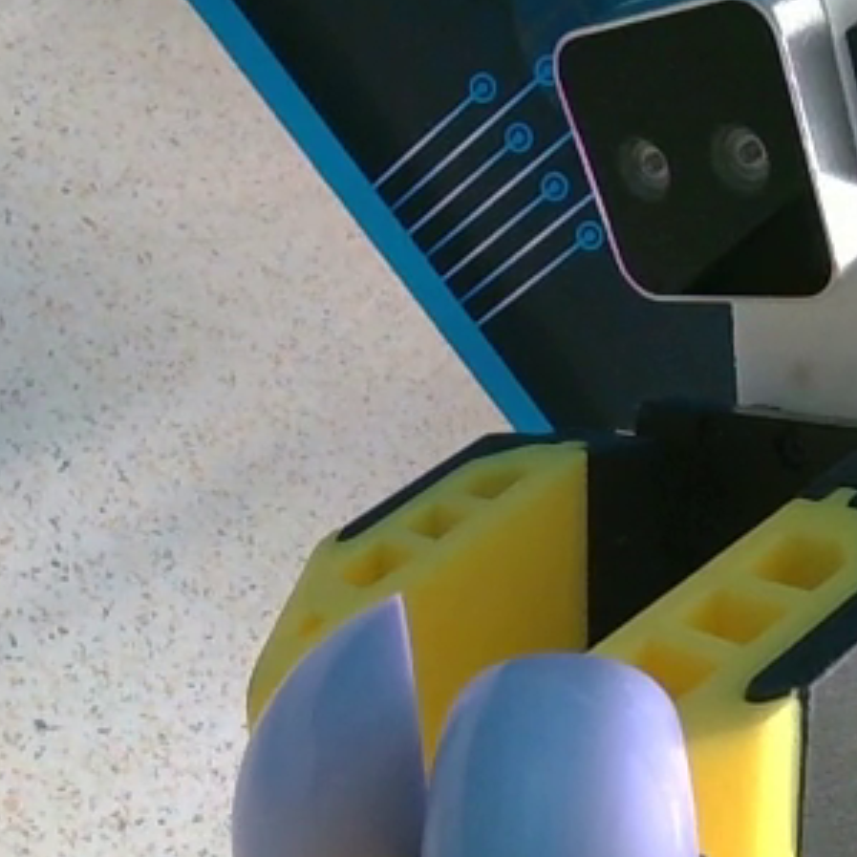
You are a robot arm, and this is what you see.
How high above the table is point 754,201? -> 264 mm
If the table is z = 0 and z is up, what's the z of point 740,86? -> 272 mm
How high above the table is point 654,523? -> 222 mm
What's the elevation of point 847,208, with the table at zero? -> 274 mm
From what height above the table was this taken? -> 289 mm
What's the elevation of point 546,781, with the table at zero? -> 247 mm
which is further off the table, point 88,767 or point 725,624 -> point 725,624
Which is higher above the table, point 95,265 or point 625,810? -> point 625,810
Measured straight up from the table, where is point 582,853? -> 248 mm
